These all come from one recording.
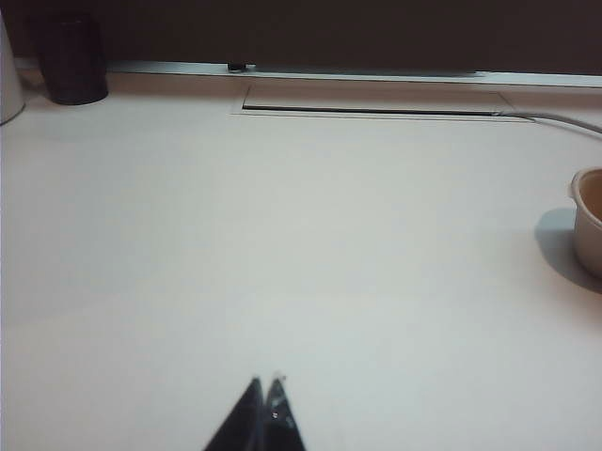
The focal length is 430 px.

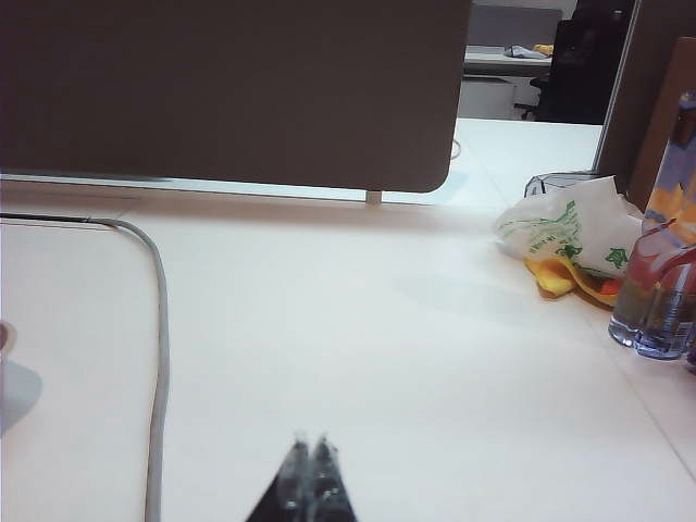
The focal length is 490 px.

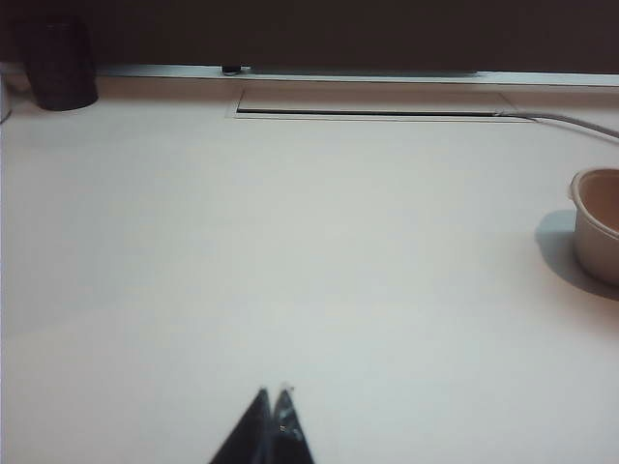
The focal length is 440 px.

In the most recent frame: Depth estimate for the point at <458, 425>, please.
That's 22 cm.
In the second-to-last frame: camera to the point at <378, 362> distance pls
Looks like 38 cm.
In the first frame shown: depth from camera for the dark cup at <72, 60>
Maybe 52 cm.
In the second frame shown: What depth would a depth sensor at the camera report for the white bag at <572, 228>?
Maybe 48 cm.
